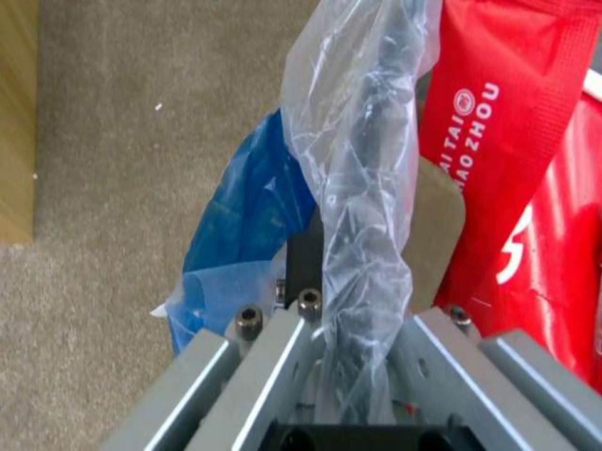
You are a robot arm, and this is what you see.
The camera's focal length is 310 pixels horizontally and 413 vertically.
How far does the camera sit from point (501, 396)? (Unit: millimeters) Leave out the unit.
66
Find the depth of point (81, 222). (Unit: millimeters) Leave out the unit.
386
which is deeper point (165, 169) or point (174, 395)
point (165, 169)
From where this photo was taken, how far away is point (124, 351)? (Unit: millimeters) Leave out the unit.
358
